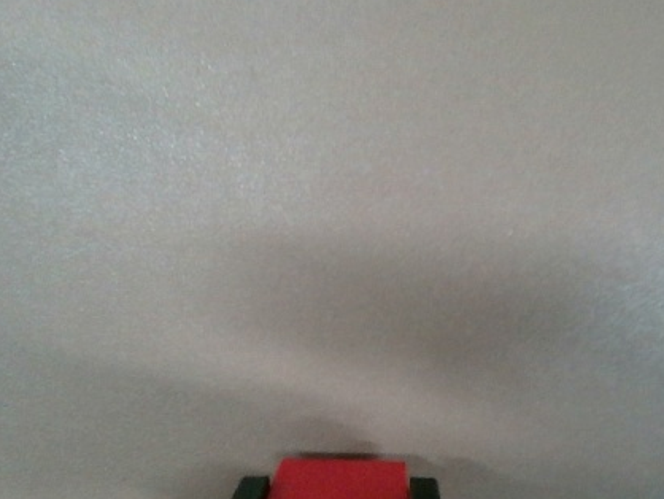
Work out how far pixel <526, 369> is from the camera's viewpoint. 16 cm
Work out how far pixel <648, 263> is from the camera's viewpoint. 16 cm
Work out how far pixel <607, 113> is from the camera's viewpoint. 16 cm
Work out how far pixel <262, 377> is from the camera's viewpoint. 17 cm
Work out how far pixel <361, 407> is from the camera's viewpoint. 17 cm
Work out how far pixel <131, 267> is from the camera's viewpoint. 17 cm
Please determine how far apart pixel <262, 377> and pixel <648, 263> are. 11 cm
